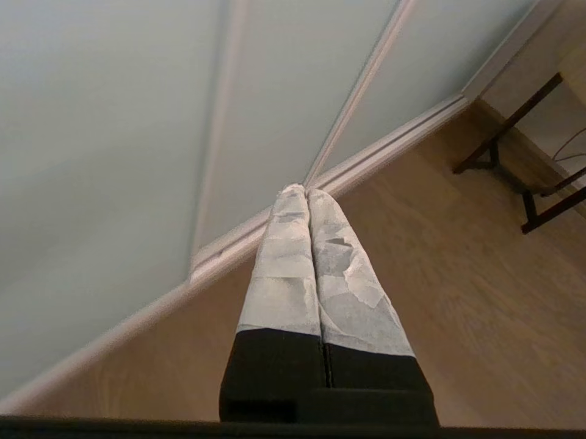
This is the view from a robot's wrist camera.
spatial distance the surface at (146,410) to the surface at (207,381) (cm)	13.6
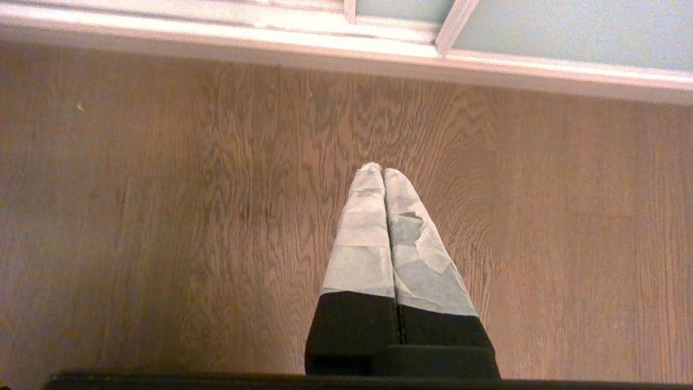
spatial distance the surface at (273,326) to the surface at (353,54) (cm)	49.3
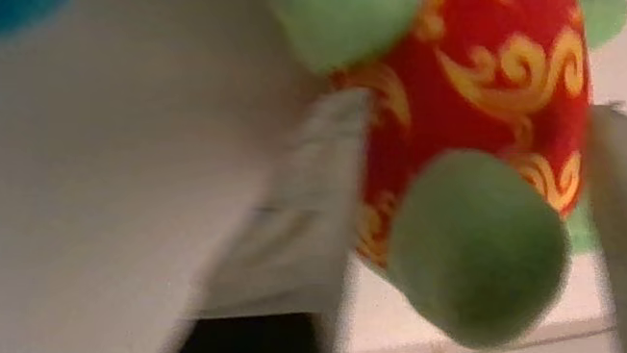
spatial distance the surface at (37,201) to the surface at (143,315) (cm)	4.5
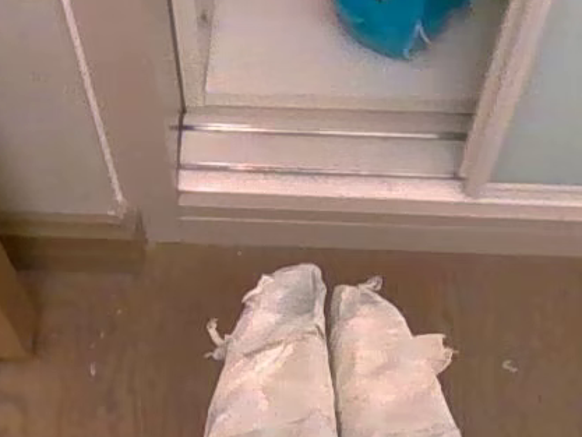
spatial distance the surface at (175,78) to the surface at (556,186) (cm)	34.2
